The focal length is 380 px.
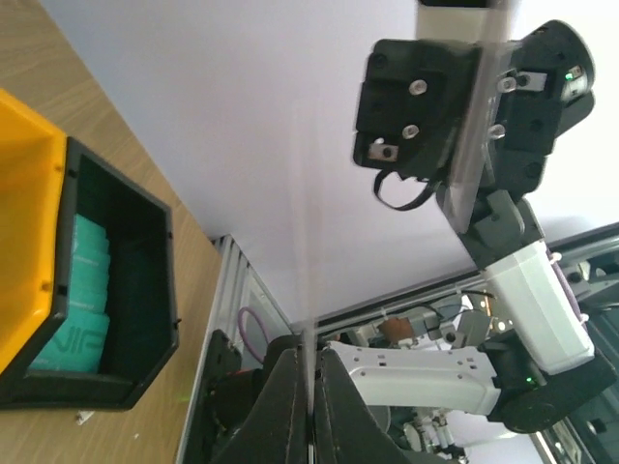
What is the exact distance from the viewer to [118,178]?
0.319m

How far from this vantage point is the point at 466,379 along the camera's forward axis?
412 millimetres

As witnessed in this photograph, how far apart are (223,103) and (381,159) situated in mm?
399

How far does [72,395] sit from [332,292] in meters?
0.557

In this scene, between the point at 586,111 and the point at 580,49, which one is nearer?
the point at 580,49

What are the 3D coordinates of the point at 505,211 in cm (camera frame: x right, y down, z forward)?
(15.3, -1.9, 29.3)

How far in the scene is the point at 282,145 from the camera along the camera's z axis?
1.927ft

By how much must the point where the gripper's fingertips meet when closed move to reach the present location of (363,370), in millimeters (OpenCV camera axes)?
(59, 113, 319)

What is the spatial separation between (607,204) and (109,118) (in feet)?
2.628

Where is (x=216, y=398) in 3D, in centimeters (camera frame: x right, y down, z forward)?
(-10.8, 19.1, 44.4)

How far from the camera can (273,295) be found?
780 mm

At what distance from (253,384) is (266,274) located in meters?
0.328

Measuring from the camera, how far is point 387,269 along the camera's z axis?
740 mm

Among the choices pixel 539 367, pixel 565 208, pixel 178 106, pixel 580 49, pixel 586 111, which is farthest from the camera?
pixel 565 208

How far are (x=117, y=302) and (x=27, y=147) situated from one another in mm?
146

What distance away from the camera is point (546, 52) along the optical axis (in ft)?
0.804

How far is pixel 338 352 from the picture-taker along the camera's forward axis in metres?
0.434

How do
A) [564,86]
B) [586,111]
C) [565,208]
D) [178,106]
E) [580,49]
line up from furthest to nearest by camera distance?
1. [565,208]
2. [178,106]
3. [586,111]
4. [580,49]
5. [564,86]

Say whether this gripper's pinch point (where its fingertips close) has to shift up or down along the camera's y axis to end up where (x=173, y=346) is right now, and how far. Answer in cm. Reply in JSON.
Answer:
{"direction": "down", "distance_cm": 5.7}

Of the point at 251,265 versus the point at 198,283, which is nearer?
the point at 198,283

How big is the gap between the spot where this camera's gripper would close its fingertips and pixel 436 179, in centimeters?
14.0

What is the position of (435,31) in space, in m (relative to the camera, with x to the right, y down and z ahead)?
(0.068, -0.109, 0.200)

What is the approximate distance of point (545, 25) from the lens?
0.824 ft

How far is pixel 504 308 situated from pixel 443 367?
0.111 metres

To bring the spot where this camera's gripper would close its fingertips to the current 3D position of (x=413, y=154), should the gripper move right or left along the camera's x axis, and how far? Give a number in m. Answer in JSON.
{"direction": "right", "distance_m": 0.055}

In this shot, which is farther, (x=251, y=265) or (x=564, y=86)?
(x=251, y=265)

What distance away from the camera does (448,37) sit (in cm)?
19.8
